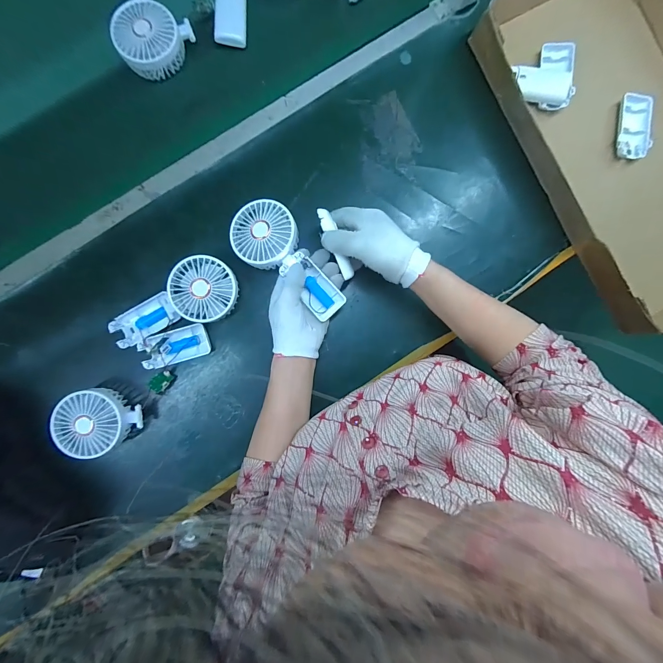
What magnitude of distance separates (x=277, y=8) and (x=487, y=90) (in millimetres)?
337

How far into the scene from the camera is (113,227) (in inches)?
17.15

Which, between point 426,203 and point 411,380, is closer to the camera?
point 411,380

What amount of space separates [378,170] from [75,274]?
0.453m

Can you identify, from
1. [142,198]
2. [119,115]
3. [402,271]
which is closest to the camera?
[402,271]

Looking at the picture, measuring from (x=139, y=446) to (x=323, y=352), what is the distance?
0.982 ft

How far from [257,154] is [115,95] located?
0.273 meters

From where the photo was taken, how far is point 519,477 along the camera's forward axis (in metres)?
0.230

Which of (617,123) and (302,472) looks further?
(617,123)

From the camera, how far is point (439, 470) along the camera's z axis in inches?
10.41

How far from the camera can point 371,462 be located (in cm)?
30.2

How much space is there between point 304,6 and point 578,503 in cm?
68.3

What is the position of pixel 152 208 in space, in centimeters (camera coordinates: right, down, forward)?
(-25.4, -17.5, 44.9)

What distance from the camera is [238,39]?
46.3 cm

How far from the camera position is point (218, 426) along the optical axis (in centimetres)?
46.4

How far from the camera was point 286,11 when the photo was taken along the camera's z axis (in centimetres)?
47.2

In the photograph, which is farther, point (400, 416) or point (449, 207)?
point (449, 207)

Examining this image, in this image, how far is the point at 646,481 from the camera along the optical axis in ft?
0.634

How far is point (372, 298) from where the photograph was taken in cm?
47.4

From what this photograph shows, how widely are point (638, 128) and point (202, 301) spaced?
2.263 feet

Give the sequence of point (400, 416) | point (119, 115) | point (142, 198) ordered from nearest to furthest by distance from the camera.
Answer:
1. point (400, 416)
2. point (142, 198)
3. point (119, 115)

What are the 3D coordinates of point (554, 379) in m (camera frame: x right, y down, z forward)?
(0.228, 0.049, 0.322)

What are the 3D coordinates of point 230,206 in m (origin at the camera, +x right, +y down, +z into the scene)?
(-0.146, -0.181, 0.457)
